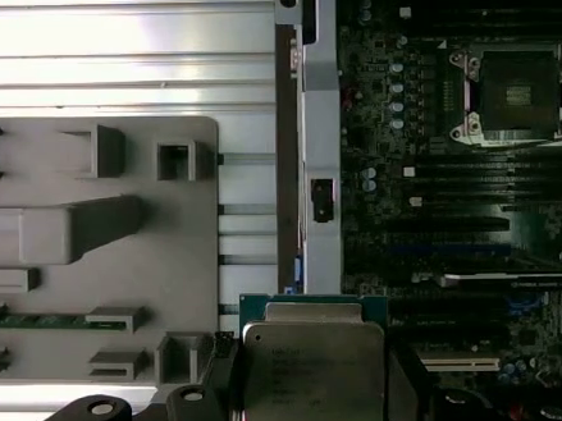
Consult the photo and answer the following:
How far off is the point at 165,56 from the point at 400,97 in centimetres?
18.4

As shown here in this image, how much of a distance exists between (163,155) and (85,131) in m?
0.059

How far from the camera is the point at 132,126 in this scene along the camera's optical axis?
39.3 cm

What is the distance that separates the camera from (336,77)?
0.230 m

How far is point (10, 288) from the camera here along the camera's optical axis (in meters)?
0.391

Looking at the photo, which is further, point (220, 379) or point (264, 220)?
point (264, 220)

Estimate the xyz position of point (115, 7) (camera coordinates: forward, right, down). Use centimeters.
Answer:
(39.0, -13.0, -16.0)

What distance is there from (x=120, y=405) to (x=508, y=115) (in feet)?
1.151

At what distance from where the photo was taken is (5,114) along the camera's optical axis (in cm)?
40.0

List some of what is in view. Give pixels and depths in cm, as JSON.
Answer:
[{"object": "grey fixture tray", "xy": [82, 251], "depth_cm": 27.4}, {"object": "cpu", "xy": [311, 384], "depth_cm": 15.2}]

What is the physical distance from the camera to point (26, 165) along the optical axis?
395 millimetres

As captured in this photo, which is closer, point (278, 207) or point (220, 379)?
point (220, 379)

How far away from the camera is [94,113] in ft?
1.305

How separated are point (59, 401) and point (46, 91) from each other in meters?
0.248

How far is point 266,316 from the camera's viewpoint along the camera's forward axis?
6.01 inches

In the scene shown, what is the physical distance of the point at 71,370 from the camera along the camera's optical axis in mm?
407

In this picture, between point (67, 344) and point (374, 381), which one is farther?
point (67, 344)

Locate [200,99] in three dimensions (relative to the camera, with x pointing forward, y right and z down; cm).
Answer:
(39.4, -6.3, -8.8)
